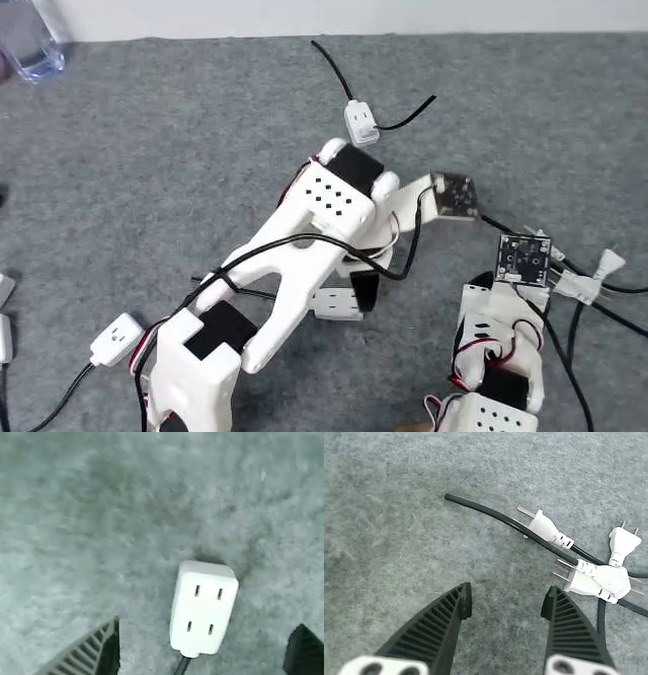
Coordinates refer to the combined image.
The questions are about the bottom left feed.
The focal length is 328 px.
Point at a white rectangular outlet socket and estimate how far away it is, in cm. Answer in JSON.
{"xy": [204, 608], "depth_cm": 17.3}
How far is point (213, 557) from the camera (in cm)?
18.4
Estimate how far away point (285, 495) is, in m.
0.170
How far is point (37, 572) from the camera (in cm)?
19.2
